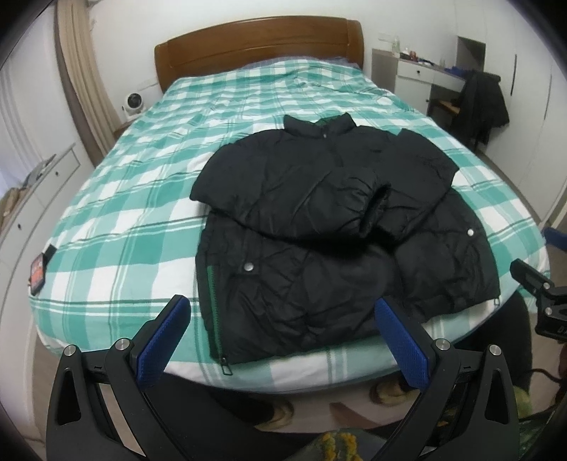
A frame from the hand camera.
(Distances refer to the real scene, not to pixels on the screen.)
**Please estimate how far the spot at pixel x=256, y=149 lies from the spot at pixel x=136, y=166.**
Approximately 0.429 meters.

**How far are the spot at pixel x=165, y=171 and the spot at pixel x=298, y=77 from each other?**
Around 1.212 meters, point to point.

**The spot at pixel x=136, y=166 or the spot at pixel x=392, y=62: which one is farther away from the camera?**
It would be the spot at pixel x=392, y=62.

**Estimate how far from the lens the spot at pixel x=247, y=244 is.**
About 0.316 meters.

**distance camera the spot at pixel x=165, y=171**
0.528 meters from the camera.

